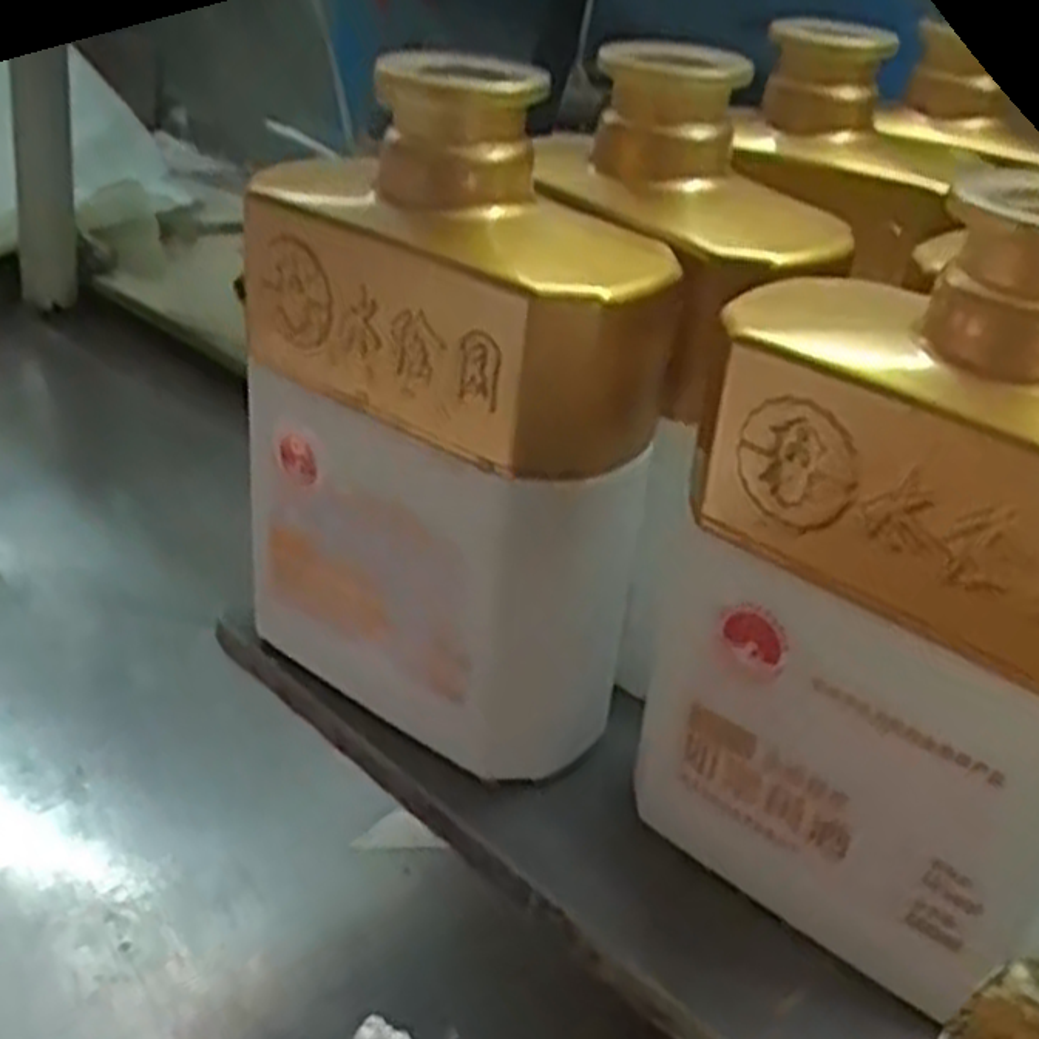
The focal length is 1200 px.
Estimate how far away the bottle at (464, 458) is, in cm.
30.3
